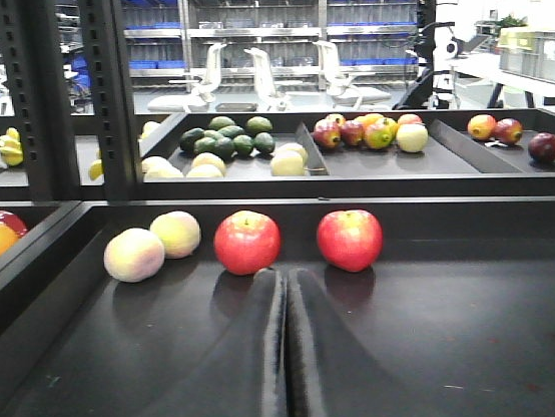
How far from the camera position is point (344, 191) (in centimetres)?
94.3

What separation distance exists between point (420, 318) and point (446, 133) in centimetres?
94.3

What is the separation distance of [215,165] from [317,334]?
1013mm

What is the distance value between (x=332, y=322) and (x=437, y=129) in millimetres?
1532

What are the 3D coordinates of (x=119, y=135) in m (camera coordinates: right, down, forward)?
(-0.268, -0.123, 0.841)

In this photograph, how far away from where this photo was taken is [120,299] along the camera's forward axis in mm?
700

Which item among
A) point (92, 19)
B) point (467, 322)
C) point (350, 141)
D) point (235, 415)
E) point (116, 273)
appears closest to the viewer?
point (235, 415)

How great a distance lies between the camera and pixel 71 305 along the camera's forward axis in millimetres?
674

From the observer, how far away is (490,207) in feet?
2.74

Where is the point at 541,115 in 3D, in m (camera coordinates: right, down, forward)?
(0.823, -0.290, 1.535)

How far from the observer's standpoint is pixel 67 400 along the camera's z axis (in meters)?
0.52

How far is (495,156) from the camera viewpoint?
3.755 ft

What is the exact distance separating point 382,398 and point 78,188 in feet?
3.11

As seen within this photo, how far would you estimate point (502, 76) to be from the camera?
8.061 feet

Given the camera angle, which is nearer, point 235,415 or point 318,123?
point 235,415

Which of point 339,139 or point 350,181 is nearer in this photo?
point 350,181

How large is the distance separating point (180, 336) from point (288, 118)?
1.09m

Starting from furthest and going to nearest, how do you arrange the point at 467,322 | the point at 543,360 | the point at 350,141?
1. the point at 350,141
2. the point at 467,322
3. the point at 543,360

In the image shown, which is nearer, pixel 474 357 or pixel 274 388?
pixel 274 388

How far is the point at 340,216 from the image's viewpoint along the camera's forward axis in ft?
2.47

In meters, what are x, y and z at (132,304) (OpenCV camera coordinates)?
(-0.196, 0.129, 0.686)

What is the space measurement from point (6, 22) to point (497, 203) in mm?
845

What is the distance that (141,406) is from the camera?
510 mm
